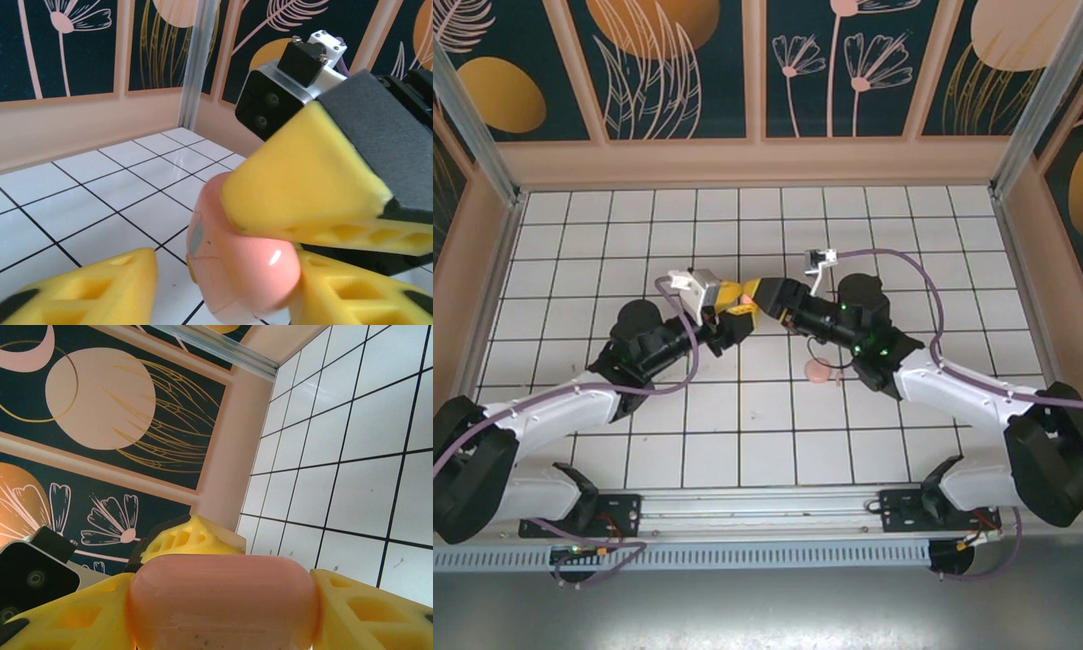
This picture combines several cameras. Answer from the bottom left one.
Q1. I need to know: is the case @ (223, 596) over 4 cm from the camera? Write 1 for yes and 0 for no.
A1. 1

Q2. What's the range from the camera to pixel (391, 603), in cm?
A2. 6.8

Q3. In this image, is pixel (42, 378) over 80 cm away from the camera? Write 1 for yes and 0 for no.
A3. 0

